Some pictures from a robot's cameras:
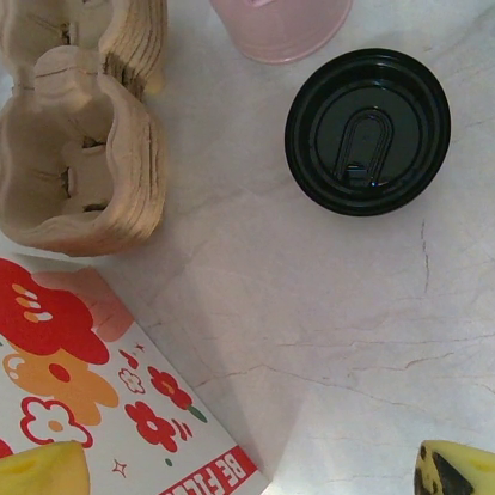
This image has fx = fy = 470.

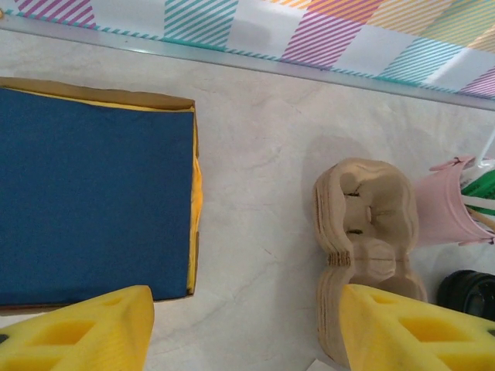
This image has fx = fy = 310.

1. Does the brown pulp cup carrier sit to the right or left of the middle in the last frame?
right
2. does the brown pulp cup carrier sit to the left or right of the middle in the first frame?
left
